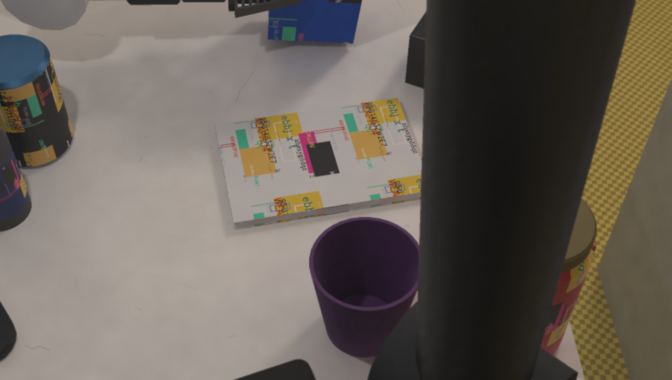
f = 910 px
Give the depth of the book @ (318,162) relative to the camera. Answer: The depth is 87.6 cm.
Give the depth of the point at (140,330) relative to the camera. Answer: The depth is 76.3 cm.
Give the depth of the cup @ (364,279) relative to the camera. Answer: The depth is 77.3 cm.
Give the depth of the can @ (32,102) relative to the camera. Answer: The depth is 82.1 cm.
Give the depth of the point at (37,106) relative to the camera. Answer: The depth is 82.8 cm.
